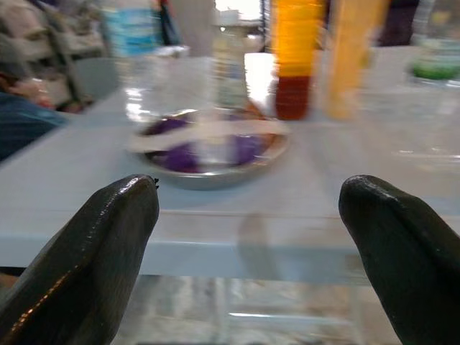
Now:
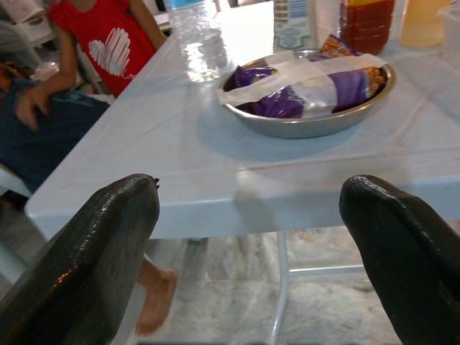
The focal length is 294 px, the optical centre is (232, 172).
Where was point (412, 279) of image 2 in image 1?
on the gripper
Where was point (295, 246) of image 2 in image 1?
[247, 289]
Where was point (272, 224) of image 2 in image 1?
hidden
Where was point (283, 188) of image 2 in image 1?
hidden
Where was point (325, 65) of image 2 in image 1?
[233, 125]
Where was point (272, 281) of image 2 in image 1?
[218, 324]
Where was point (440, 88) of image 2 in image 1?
[332, 160]
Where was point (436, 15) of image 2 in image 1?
[350, 94]
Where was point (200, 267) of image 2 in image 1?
[148, 300]
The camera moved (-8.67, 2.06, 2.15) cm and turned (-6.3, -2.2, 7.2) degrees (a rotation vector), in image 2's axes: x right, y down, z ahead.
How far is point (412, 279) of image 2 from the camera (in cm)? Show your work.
Same point in image 1: it moves with the camera, so can't triangulate
Depth by eye ≈ 6.6 cm
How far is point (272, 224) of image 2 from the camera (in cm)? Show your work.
Same point in image 1: hidden, so can't triangulate
Depth by eye ≈ 21.9 cm
